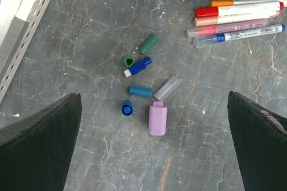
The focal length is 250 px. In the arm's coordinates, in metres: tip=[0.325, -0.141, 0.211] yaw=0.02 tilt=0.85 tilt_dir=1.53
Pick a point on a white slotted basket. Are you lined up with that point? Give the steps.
White slotted basket: pixel (17, 42)
Spot straight below the gripper: (145, 75)
Error right in the image ≈ -0.133 m
Error up in the image ≈ 0.041 m
Image right, in the arm's axes = (cos(yaw), sin(yaw)) = (cos(0.02), sin(0.02)) = (1.000, 0.020)
Image up, in the arm's axes = (-sin(yaw), cos(yaw)) = (-0.020, 1.000)
Move = error right * image right + error up * image up = -0.133 * (1.000, 0.020) + 0.041 * (-0.020, 1.000) = (-0.134, 0.038) m
Target = tip + move = (0.325, -0.141) + (-0.134, 0.038) = (0.191, -0.103) m
Distance to move = sqrt((-0.134)^2 + 0.038^2) = 0.139 m
Lined up (within 0.02 m)? 0.139 >= 0.02, so no
